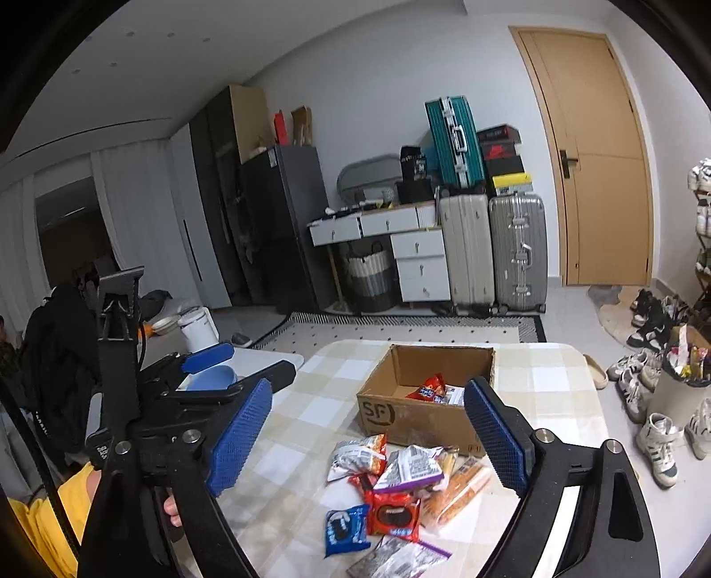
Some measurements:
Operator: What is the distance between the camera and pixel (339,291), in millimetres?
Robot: About 2212mm
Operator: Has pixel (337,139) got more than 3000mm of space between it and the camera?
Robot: No
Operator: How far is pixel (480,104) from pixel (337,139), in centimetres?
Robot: About 122cm
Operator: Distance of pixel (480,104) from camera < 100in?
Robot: Yes
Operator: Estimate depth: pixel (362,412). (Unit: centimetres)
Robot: About 40cm
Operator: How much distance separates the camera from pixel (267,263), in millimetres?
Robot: About 2280mm
